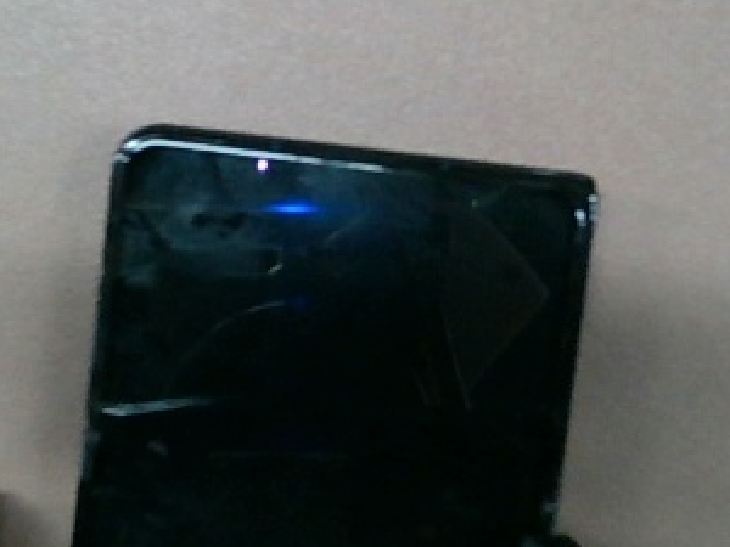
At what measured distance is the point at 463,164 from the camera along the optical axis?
0.443ft

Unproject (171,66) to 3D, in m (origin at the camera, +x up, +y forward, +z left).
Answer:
(0.032, 0.141, 0.030)

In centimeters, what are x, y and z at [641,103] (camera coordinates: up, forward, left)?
(2.6, 14.4, -4.2)

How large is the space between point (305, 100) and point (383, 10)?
0.060 ft

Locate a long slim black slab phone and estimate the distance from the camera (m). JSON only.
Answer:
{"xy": [327, 450], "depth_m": 0.139}

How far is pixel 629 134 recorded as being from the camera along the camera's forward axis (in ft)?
0.474

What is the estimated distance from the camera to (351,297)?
13.6 cm

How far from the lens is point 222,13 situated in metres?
0.141

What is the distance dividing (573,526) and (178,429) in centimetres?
6.3

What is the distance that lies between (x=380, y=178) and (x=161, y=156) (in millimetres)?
31

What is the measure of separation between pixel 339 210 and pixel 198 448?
0.040 m

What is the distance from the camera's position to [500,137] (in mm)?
144

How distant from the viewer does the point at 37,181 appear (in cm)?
14.3

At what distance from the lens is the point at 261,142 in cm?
13.4

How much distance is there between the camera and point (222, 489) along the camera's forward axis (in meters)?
0.139
